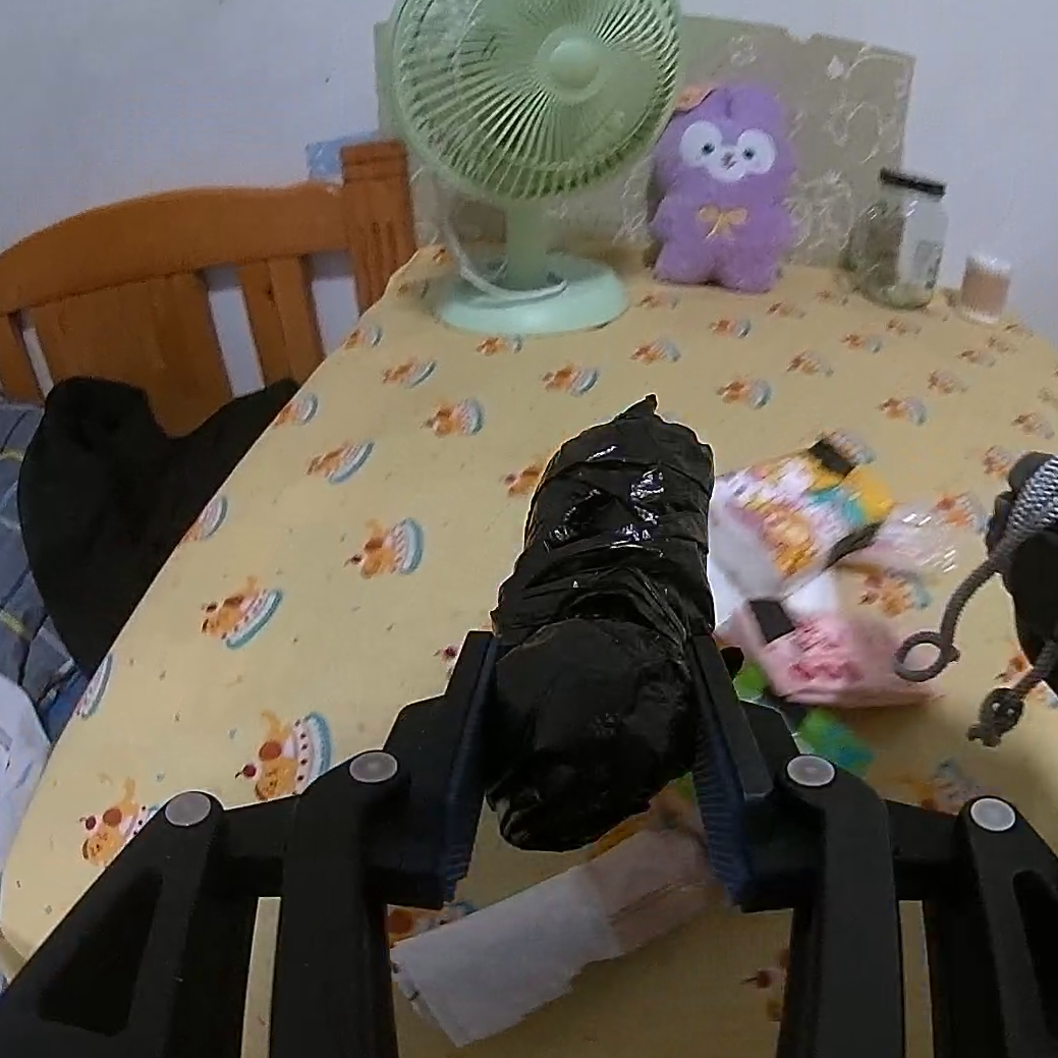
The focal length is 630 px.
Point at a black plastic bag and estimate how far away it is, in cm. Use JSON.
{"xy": [619, 656], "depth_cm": 9.7}
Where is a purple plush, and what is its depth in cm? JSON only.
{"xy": [721, 159], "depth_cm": 52.8}
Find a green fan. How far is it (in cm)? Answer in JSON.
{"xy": [535, 45], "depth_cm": 31.7}
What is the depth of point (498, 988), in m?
0.123
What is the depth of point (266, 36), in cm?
50.4
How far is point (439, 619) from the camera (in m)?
0.251
